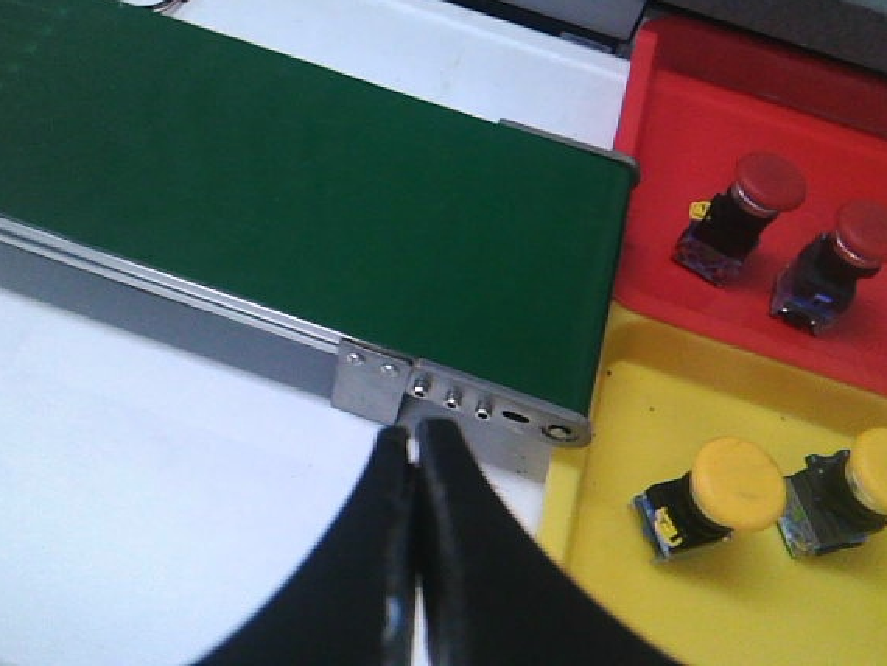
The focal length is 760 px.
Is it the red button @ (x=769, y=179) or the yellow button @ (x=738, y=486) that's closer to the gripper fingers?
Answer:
the yellow button
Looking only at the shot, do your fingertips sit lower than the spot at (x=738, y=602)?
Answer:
no
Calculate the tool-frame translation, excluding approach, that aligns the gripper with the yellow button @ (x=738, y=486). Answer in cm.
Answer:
12.5cm right / 11.5cm down
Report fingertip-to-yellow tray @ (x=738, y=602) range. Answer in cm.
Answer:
30.4cm
